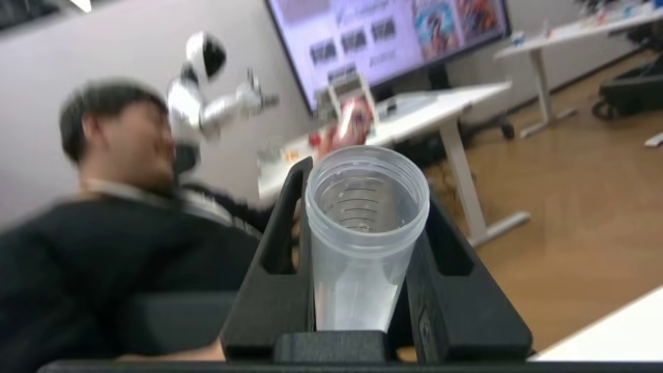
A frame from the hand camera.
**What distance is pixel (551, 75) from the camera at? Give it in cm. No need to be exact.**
I'd estimate 345 cm.

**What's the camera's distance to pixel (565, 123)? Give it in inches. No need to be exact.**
Roughly 103 in from the viewpoint.

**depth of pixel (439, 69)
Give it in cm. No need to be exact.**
Its depth is about 287 cm.

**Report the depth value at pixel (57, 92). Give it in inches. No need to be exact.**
It's about 100 in away.

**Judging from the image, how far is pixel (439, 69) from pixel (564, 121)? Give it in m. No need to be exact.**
Close to 1.06 m.

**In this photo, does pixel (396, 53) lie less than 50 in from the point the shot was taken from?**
No.

